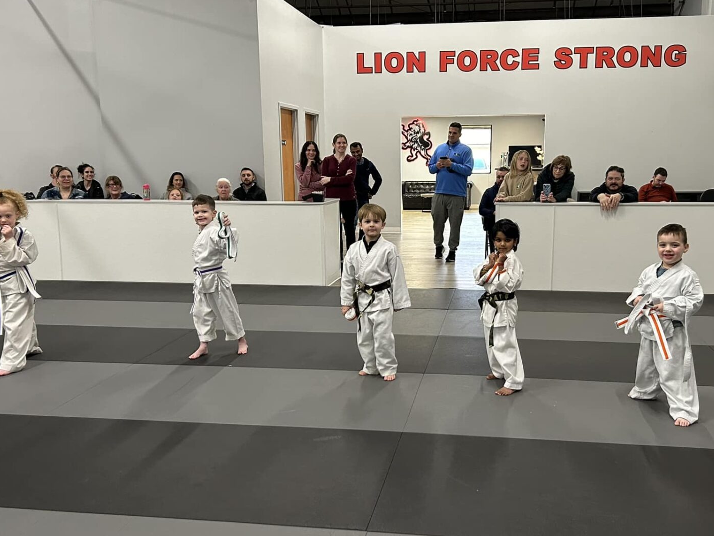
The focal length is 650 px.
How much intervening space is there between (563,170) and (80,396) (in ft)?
17.4

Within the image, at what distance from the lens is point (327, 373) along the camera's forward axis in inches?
178

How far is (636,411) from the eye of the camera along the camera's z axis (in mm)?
3667

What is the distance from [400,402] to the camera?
12.9 feet

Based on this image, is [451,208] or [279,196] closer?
[451,208]

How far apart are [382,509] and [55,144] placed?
9182 mm

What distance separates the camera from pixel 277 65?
9962mm

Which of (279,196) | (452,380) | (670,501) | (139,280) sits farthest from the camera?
(279,196)

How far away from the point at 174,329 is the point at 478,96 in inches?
309

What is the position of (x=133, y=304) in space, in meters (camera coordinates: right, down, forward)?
(-2.24, 0.37, 6.76)

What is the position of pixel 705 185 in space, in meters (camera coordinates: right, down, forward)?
(6.03, -1.44, 10.90)

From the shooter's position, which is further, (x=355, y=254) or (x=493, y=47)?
(x=493, y=47)

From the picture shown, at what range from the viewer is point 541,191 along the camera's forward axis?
23.4 ft

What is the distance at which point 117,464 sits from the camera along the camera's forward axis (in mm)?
3255

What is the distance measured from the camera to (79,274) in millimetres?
8087

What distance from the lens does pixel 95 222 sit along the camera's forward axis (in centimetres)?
796

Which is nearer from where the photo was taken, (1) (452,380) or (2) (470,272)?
(1) (452,380)

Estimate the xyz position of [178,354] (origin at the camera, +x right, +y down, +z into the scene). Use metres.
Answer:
(-1.35, 0.65, 5.07)

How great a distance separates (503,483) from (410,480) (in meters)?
0.43

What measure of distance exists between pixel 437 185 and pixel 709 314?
394 cm

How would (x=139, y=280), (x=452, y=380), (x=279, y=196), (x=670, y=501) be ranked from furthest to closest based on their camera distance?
(x=279, y=196) > (x=139, y=280) > (x=452, y=380) > (x=670, y=501)

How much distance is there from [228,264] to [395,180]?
5.46m

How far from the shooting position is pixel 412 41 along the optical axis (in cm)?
1180
